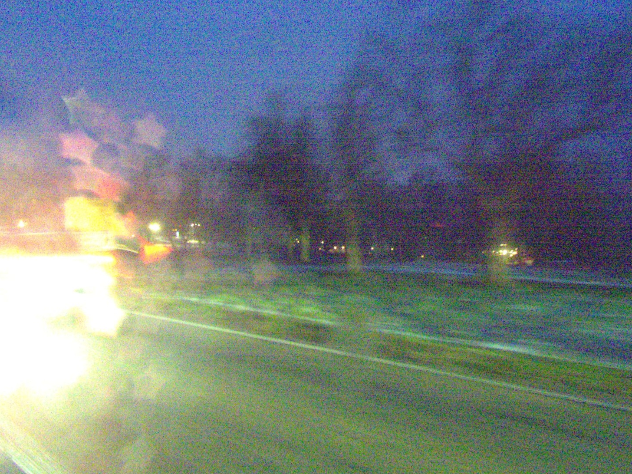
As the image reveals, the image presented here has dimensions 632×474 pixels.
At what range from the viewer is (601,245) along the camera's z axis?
6106cm

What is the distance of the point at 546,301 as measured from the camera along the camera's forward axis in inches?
373

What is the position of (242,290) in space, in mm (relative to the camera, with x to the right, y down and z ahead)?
(-1985, 1394, 11581)

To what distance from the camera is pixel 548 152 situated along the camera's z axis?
38.7 ft

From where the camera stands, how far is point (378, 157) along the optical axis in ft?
46.1

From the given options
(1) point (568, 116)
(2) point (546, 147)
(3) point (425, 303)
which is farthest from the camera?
(2) point (546, 147)

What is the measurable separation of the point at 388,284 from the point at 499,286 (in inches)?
119

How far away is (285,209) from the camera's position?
29989mm

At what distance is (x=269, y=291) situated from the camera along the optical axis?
37.8 ft

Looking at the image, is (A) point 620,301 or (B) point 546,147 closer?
(A) point 620,301

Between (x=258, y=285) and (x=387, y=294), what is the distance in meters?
4.54

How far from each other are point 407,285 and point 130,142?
32.7 feet

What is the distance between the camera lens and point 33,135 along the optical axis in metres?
12.7

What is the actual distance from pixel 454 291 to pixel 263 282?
6077mm

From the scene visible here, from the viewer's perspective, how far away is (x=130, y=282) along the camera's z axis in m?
6.57

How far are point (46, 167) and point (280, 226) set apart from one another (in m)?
19.2

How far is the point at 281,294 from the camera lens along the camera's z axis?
1122cm

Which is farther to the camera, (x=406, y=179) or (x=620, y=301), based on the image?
(x=406, y=179)

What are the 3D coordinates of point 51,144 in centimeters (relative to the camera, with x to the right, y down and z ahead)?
(-831, -282, 1294)

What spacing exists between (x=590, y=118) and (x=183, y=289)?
1135 cm

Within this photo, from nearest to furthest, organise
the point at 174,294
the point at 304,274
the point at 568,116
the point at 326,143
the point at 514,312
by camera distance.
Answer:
the point at 514,312 → the point at 174,294 → the point at 568,116 → the point at 326,143 → the point at 304,274

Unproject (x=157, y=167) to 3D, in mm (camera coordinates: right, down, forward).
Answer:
(-14624, -6205, 38665)

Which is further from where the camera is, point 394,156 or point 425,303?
point 394,156
